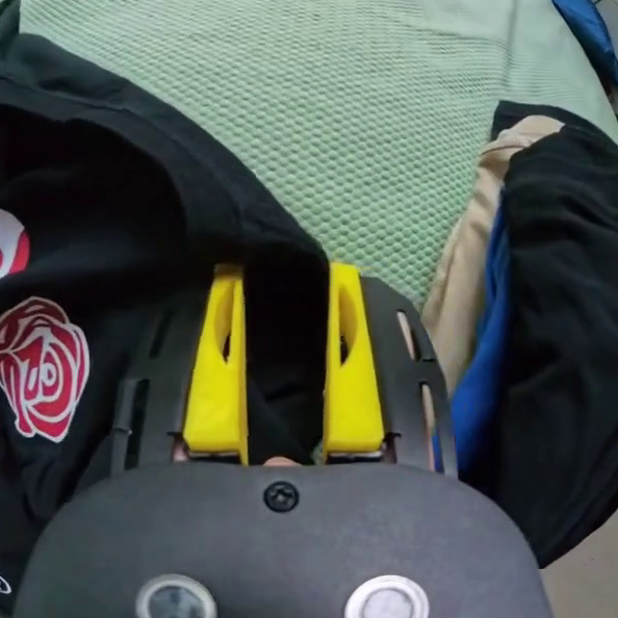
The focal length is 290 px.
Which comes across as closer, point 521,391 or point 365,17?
point 521,391

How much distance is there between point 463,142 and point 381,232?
0.374 feet

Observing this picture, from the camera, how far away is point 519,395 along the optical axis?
83mm

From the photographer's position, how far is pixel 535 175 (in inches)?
3.93

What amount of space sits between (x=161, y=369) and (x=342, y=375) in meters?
0.05

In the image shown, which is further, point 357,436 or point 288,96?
point 288,96

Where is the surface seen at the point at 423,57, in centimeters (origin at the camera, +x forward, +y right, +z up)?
(18.4, 10.7, 21.7)

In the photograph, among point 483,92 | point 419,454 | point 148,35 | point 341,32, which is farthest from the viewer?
point 483,92

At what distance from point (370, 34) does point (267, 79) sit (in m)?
0.11

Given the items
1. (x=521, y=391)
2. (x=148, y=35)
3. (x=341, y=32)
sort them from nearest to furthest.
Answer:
(x=521, y=391)
(x=148, y=35)
(x=341, y=32)

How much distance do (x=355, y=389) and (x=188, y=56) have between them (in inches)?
9.12

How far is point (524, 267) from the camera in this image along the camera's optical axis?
98 millimetres

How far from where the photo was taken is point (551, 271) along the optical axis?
0.09 metres

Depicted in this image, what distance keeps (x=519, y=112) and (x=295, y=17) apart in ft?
0.69

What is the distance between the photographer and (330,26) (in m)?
0.17

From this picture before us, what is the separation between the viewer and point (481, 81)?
19.9cm

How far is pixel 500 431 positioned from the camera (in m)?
0.08

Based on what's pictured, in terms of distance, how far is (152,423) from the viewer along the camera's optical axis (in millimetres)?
63

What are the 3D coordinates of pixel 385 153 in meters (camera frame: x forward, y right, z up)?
(0.178, 0.054, 0.106)

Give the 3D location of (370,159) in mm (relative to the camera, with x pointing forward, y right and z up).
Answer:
(176, 43, 99)

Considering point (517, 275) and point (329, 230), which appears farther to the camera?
point (329, 230)

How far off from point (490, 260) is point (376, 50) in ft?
0.64

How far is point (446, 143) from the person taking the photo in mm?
187
